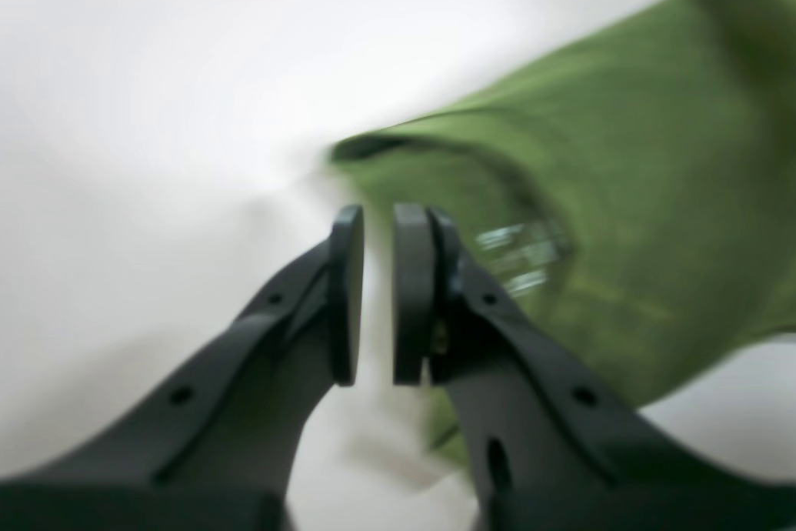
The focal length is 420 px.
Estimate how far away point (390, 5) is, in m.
0.236
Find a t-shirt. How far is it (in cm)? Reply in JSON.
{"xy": [696, 168], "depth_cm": 21.1}
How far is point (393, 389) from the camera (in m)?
0.217
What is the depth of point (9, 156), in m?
0.259
